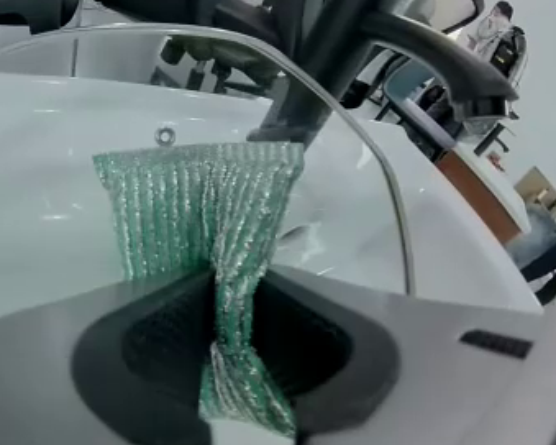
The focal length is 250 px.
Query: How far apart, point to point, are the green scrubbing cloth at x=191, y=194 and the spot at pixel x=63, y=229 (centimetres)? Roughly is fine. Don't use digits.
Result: Six centimetres.
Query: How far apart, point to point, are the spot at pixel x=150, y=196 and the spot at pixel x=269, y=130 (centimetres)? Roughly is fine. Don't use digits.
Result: Eleven centimetres.
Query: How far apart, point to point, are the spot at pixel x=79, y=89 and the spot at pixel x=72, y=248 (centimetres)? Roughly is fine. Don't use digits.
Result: Ten centimetres.
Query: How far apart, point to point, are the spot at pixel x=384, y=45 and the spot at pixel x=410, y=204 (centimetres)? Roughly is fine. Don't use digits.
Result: Twenty-six centimetres.
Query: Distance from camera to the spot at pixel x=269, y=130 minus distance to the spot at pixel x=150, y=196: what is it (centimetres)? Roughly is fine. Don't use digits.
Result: Eight centimetres.
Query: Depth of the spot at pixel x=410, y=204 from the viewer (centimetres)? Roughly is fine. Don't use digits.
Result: Thirty-three centimetres.
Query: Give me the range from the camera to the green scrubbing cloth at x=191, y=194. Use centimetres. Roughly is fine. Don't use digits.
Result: Ten centimetres.
